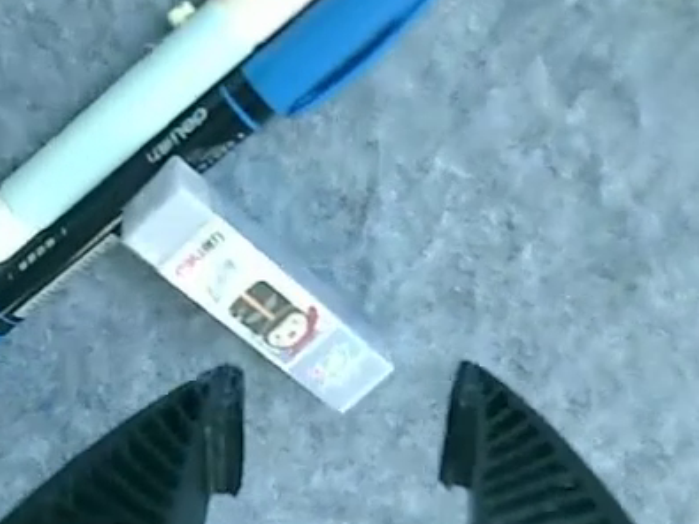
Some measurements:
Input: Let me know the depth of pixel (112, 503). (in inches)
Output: 3.7
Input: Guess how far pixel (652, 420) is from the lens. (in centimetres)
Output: 19.1
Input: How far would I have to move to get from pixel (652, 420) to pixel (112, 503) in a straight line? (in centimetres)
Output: 13.7
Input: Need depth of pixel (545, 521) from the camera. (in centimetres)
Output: 9.5
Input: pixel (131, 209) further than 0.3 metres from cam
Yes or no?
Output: No.
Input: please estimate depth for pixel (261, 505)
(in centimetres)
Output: 19.0
